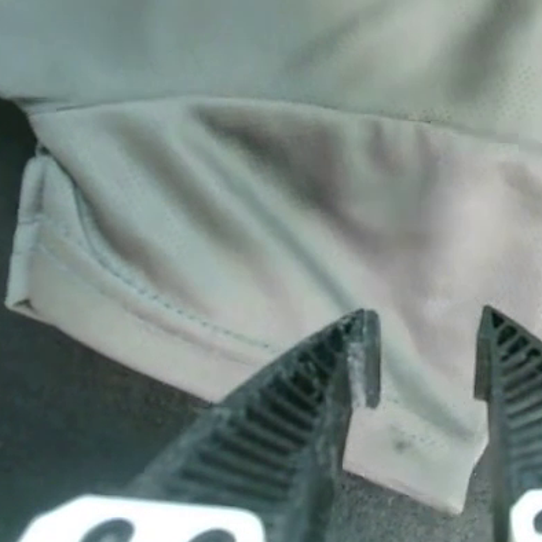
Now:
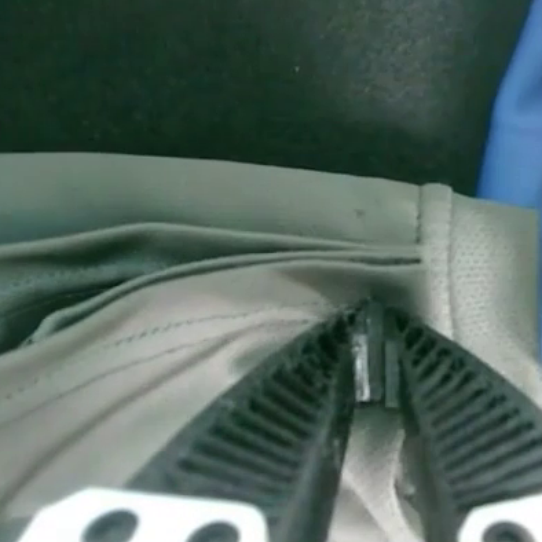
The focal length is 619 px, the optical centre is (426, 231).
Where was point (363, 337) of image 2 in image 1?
moved
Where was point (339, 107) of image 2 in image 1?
out of view
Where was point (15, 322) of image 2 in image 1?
out of view
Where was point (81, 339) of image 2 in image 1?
out of view
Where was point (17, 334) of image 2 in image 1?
out of view
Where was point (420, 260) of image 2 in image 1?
out of view
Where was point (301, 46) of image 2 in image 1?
out of view
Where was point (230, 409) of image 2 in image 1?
on the gripper
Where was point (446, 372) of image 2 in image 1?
on the gripper
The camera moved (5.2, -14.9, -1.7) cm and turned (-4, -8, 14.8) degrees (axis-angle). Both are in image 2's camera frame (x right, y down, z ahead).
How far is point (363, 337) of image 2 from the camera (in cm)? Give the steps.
Same point in image 1: it moved, so can't triangulate
Depth ≈ 12.2 cm
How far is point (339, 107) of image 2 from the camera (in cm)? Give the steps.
Same point in image 1: out of view, so can't triangulate
Depth ≈ 15.4 cm
